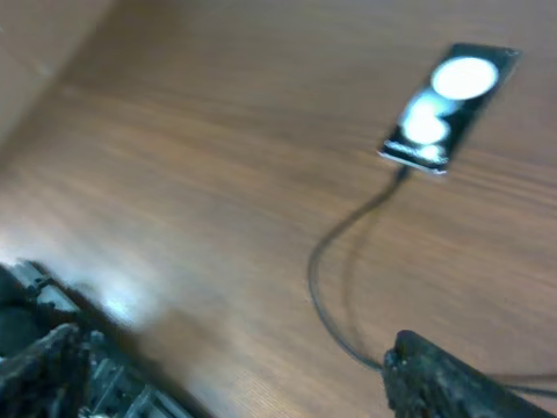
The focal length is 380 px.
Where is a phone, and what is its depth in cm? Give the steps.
Position in the image: (472, 70)
Edge pixels: (422, 85), (474, 119)
Size in the image = √((474 - 422)² + (119 - 85)²) = 62 px
Real size ≈ 7.1 cm
Distance = focal length × real size / size in the image = 380 × 7.1 / 62 = 43.5 cm
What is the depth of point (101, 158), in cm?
64.0
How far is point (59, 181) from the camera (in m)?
0.663
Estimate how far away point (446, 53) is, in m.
0.441
